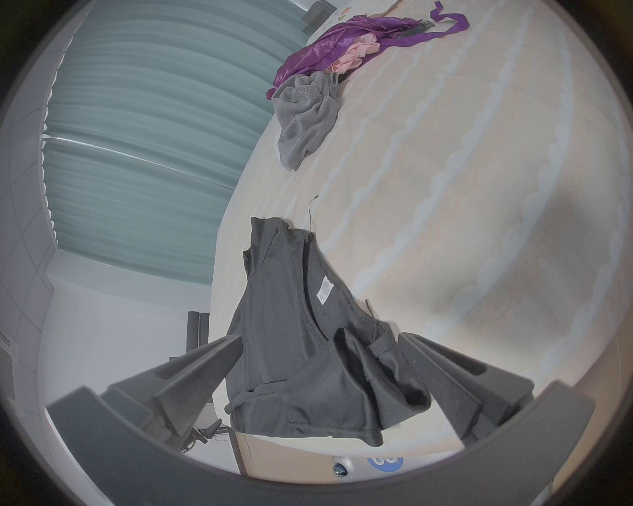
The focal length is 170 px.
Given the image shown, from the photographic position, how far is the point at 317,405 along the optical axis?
15.2 centimetres

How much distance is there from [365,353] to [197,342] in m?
2.464

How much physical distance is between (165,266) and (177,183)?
1262 mm

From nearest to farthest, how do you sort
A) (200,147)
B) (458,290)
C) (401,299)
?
(458,290)
(401,299)
(200,147)

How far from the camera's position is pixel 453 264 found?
0.359 ft

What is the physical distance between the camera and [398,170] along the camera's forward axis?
0.164m

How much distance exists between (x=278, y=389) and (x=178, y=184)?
174.6 cm

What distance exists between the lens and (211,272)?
7.183 feet

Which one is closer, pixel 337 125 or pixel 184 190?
pixel 337 125

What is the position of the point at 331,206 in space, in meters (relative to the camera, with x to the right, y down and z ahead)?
(0.022, -0.067, 0.241)

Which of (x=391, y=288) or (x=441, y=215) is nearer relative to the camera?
(x=441, y=215)

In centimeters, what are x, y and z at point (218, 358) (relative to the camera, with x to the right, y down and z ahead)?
(-4.4, 4.7, 6.2)

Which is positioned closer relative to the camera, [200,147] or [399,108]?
[399,108]

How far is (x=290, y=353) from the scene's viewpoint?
0.771 ft

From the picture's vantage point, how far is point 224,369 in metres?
0.065

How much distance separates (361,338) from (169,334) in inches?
102.67

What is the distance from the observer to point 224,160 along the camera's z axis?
1222 mm

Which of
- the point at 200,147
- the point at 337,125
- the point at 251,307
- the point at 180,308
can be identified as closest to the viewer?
the point at 337,125

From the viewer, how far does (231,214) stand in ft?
3.317

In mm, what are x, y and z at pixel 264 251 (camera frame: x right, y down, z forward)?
(-121, -4, 390)

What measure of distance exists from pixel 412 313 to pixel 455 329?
37mm

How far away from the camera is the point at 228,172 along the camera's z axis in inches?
51.53

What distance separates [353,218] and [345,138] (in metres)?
0.157
